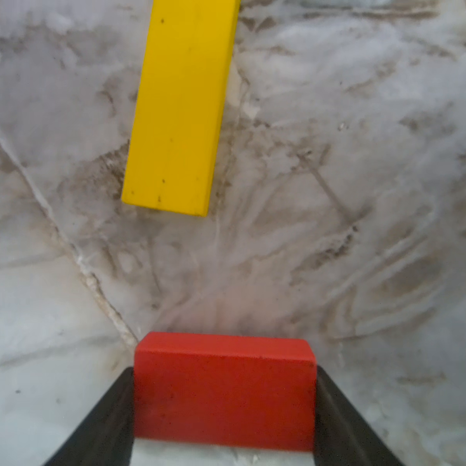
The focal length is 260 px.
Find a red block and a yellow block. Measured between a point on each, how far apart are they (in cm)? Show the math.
Red block: pixel (225, 390), depth ≈ 8.5 cm
Yellow block: pixel (193, 26), depth ≈ 9.2 cm
Difference across the image ≈ 11.6 cm
Depth difference = 9.2 − 8.5 = 0.7 cm
Straight-line distance = √(difference across the image² + depth difference²) = √(11.6² + 0.7²) = 11.6 cm
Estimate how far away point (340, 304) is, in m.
0.102
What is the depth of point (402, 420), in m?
0.100
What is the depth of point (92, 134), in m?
0.109
